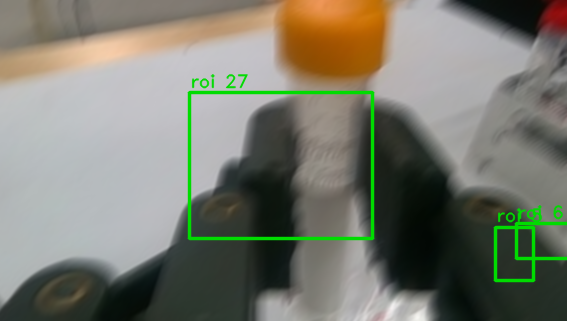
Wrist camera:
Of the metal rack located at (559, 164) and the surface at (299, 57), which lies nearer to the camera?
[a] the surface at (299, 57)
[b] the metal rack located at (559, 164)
a
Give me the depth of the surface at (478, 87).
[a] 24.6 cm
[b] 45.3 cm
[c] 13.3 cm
b
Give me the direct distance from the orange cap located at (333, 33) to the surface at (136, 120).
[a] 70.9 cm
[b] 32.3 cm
b
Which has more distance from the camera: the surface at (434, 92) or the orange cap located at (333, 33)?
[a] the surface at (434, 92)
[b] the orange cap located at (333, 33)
a
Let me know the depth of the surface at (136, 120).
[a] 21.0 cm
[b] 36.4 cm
b
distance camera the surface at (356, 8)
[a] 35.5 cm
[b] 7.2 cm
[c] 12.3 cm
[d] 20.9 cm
b
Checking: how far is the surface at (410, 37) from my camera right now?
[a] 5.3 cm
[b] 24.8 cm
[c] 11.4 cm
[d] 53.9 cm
d
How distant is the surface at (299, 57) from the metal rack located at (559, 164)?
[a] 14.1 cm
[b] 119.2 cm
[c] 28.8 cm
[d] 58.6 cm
c
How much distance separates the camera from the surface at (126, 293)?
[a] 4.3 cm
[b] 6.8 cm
b
